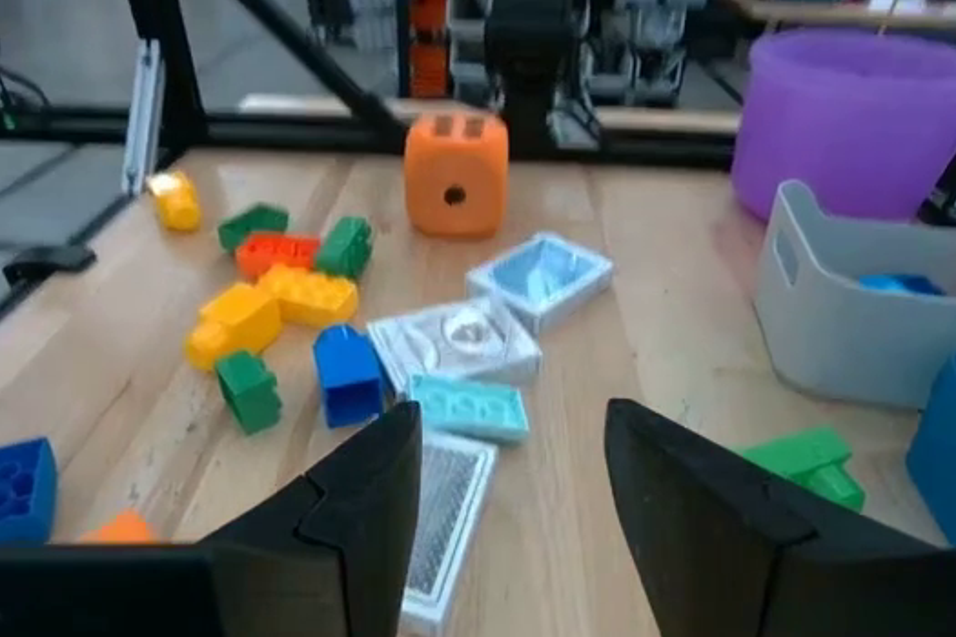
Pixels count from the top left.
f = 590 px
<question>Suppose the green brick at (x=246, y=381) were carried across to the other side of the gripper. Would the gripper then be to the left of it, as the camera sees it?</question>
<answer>Yes.</answer>
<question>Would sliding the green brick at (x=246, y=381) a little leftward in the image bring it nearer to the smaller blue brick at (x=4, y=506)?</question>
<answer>Yes.</answer>
